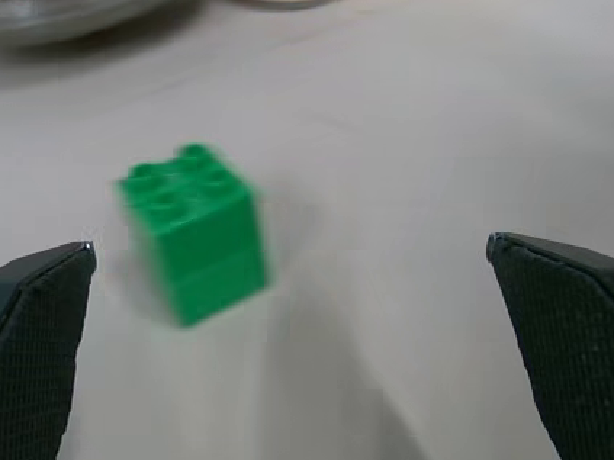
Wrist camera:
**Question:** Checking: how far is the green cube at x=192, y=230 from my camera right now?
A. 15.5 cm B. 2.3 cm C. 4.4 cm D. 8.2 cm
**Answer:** A

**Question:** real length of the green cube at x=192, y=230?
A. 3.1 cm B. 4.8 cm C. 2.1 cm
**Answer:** B

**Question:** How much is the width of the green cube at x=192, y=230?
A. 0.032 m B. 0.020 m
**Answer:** A

